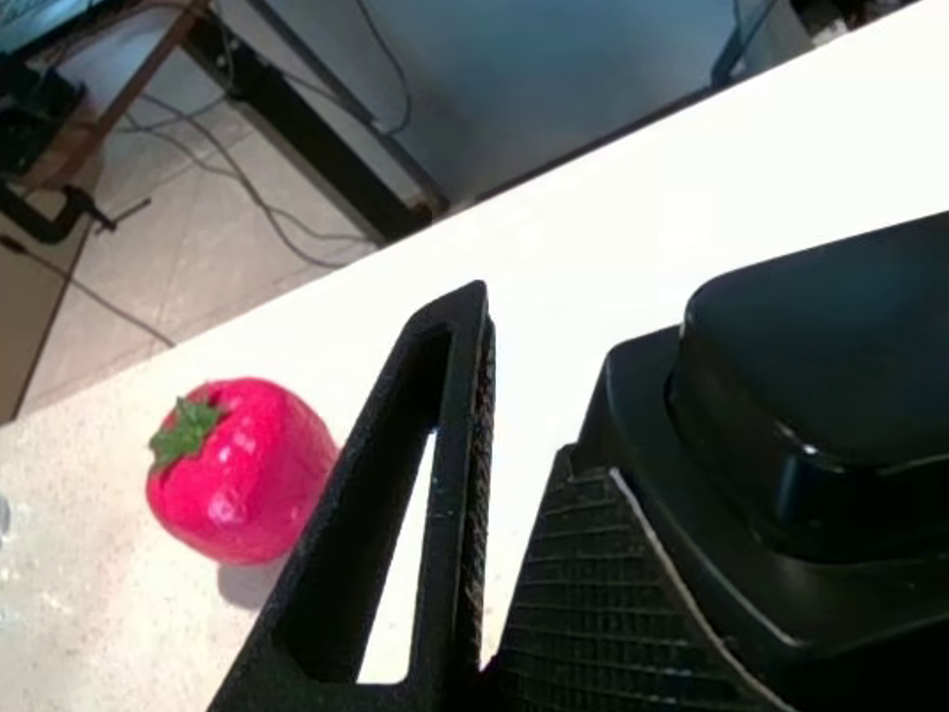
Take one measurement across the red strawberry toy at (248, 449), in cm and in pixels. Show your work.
Actual size ≈ 7.4 cm
Edges: (189, 548), (285, 388)
Size in the image = √((285 - 189)² + (548 - 388)²) = 187 px
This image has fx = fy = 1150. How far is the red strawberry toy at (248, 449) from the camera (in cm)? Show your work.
Depth = focal length × actual size / size in the image = 1150 × 7.4 / 187 = 45.5 cm
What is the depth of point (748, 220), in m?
0.444
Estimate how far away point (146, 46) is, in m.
1.125
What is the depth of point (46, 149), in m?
1.136
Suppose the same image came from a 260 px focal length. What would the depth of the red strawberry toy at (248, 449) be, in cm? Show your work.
Depth = focal length × actual size / size in the image = 260 × 7.4 / 187 = 10.3 cm
